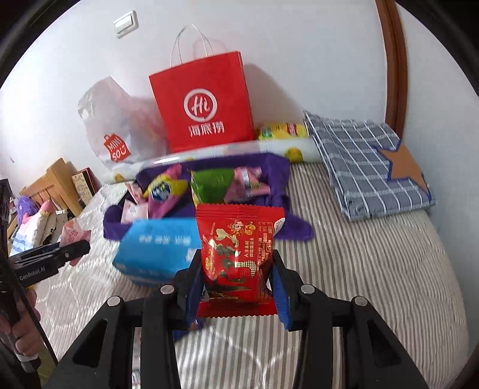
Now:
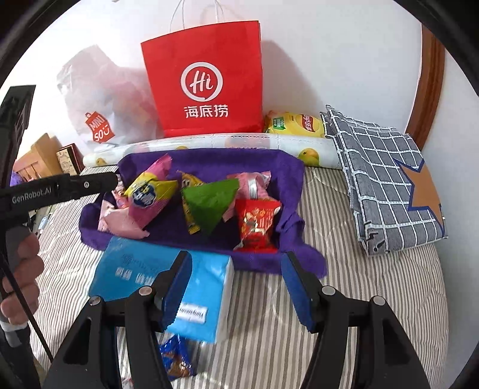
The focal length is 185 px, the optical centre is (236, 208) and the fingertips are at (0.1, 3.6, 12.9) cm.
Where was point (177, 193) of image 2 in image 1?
[188, 190]
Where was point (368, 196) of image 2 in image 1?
[343, 172]
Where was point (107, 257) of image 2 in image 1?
[132, 231]
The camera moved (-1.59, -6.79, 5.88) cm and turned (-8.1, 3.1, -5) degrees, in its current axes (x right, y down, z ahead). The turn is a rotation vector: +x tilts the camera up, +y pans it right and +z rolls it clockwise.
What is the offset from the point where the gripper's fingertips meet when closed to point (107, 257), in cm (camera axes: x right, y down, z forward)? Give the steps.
Match in image 1: (132, 231)
Lens distortion: too large to triangulate
Depth ≈ 16.9 cm
Right of the camera ≈ -14.9 cm
Down from the camera ≈ 5.6 cm
From the fingertips = (right, down, depth) - fingertips = (-14.9, 5.6, 16.9) - (0.1, 3.6, 12.9) = (-15.0, 2.0, 4.0) cm
Between the fingers? no
